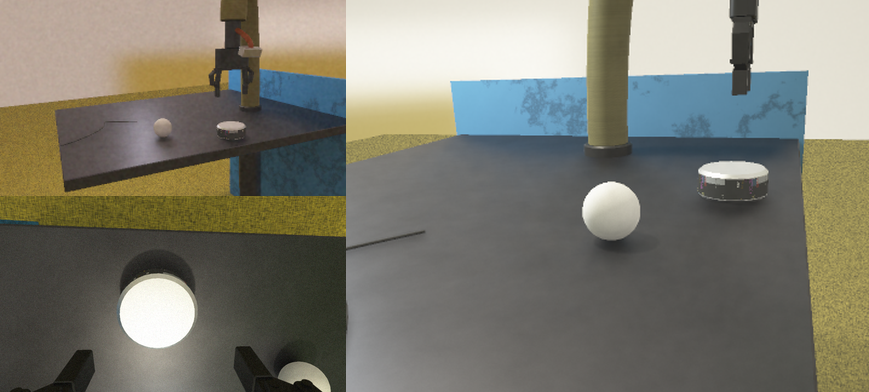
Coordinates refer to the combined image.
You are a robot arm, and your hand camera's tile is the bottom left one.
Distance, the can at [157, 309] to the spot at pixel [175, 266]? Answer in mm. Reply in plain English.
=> 56 millimetres or so.
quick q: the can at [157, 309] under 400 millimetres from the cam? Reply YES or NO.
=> YES.
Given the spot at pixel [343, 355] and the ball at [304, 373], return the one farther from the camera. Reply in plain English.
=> The spot at pixel [343, 355].
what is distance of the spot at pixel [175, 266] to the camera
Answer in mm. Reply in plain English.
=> 242 millimetres from the camera.
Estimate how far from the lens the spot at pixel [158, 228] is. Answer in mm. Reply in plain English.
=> Estimated at 837 millimetres.
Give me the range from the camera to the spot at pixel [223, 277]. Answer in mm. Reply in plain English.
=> About 250 millimetres.
